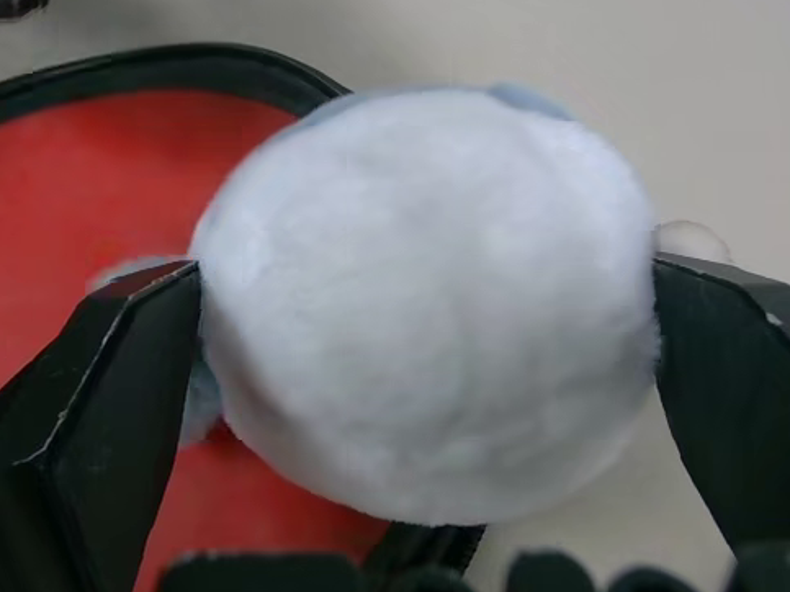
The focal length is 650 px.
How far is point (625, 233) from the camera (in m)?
0.086
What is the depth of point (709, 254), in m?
0.099
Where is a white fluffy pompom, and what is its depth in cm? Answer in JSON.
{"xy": [429, 304], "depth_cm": 8.1}
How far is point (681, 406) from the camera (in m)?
0.083
